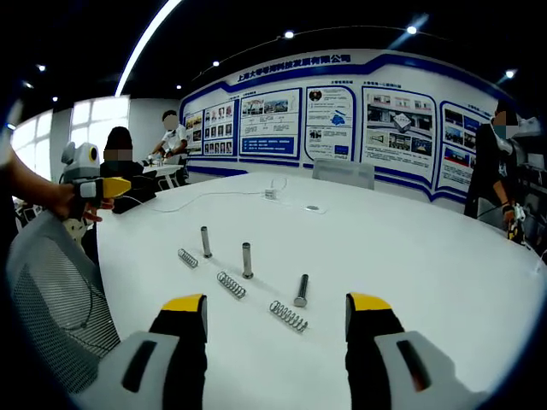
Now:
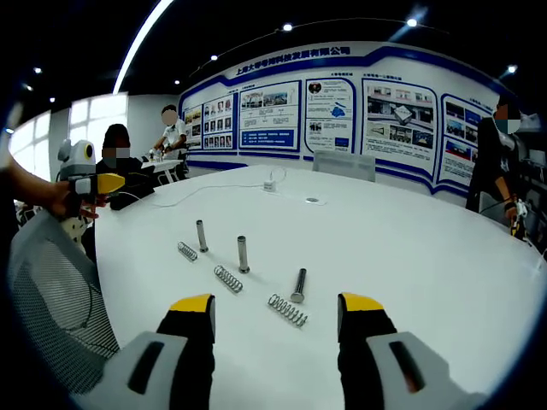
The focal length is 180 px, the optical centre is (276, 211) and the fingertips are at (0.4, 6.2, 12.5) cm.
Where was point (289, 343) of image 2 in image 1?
[290, 349]
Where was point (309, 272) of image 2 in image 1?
[311, 277]
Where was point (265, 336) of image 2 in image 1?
[267, 340]
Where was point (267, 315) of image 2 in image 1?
[268, 321]
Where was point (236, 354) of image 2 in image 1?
[237, 360]
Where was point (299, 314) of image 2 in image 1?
[299, 320]
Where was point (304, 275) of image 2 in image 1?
[306, 281]
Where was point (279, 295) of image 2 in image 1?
[281, 301]
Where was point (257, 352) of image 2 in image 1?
[260, 356]
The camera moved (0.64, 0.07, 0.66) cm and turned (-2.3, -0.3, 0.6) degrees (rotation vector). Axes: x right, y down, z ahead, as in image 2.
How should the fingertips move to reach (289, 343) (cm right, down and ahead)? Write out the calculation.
Match in image 1: (290, 349)
Lens distortion: too large to triangulate
Depth ≈ 14.9 cm
Right of the camera ≈ 1.3 cm
Down from the camera ≈ 13.7 cm
Offset = (right, down, depth) - fingertips = (1.3, 13.7, 14.9) - (0.4, 6.2, 12.5) = (0.9, 7.5, 2.4) cm
If I closed now, would that point be between the fingertips? no
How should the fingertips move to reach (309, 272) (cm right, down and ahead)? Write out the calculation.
Match in image 1: (311, 277)
Lens distortion: small
Without the rotation = (311, 277) rotated by (2.3, 0.3, -0.6) degrees = (312, 269)
Shift in x = 312 - 309 = 3 px, too small to triangulate
Depth ≈ 26.1 cm
Right of the camera ≈ 5.1 cm
Down from the camera ≈ 9.3 cm
Offset = (right, down, depth) - fingertips = (5.1, 9.3, 26.1) - (0.4, 6.2, 12.5) = (4.7, 3.1, 13.6) cm
If I closed now, would that point be between the fingertips? no
